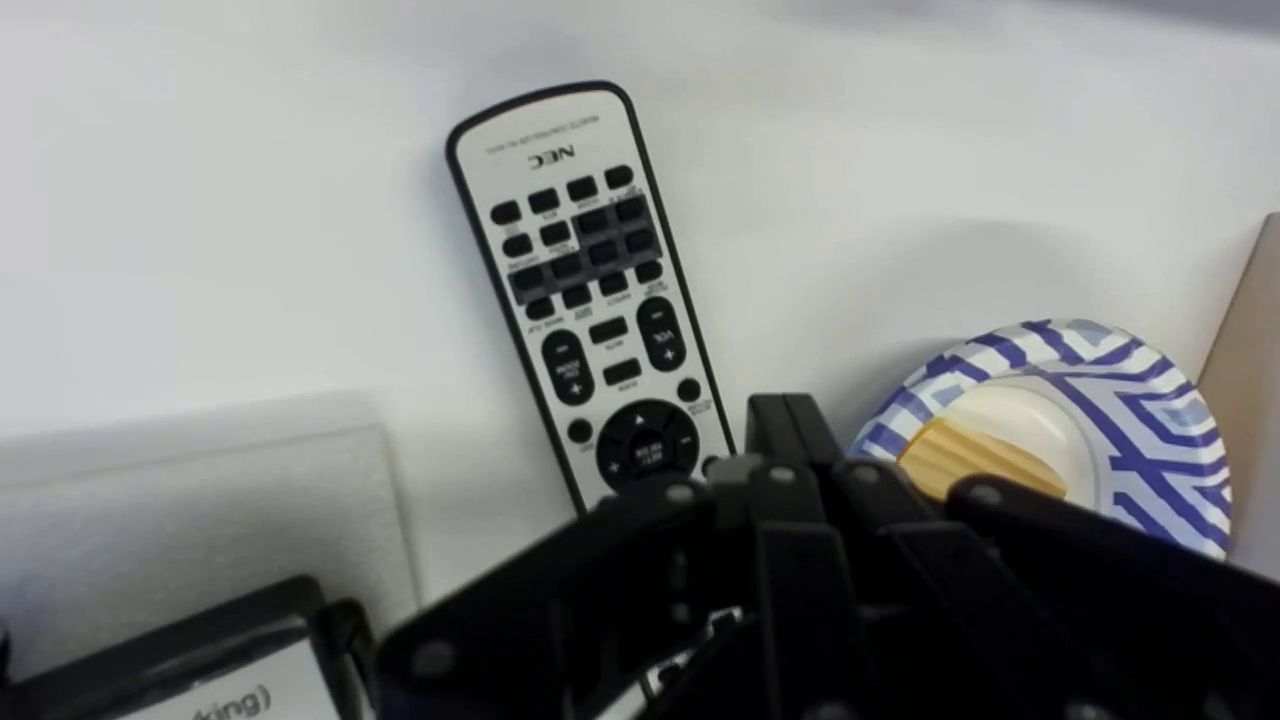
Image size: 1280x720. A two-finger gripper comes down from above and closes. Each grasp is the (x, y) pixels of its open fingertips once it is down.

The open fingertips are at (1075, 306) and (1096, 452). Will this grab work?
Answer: No

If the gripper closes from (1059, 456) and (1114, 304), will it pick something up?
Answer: Yes

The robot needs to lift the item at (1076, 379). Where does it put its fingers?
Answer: [[1025, 417], [1075, 288]]

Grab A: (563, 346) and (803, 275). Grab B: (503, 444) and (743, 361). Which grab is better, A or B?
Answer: B

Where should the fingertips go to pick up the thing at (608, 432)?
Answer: [[470, 339], [706, 257]]

